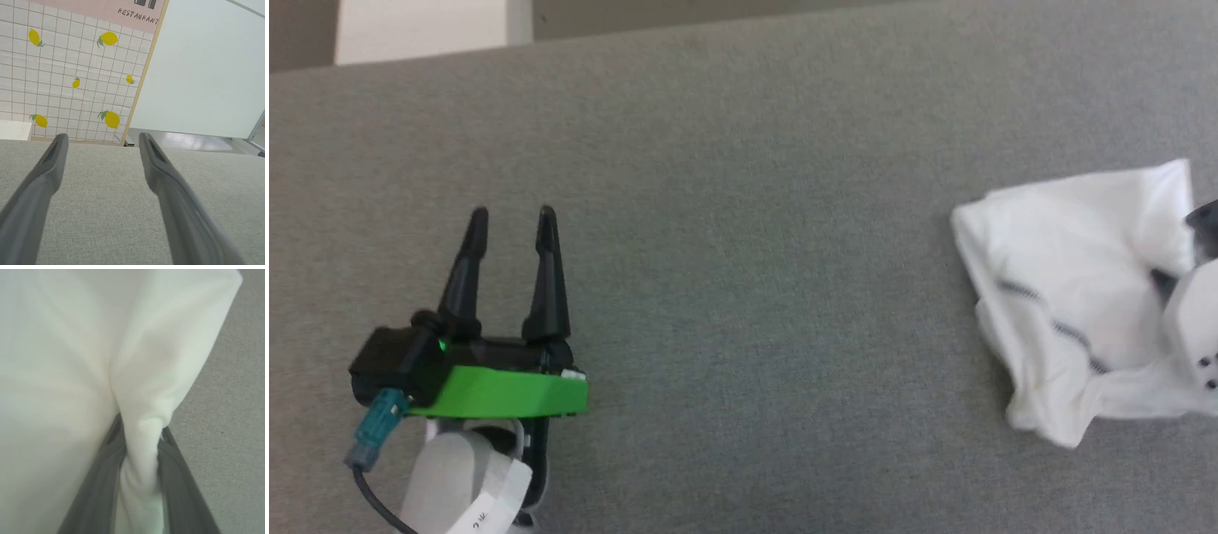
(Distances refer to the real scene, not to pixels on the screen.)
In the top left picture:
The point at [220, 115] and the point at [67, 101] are 1088 millimeters apart.
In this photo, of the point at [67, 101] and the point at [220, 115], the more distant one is the point at [220, 115].
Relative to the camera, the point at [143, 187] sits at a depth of 285 millimeters.
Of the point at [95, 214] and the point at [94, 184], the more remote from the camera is the point at [94, 184].
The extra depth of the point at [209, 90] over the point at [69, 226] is 1049 millimeters.
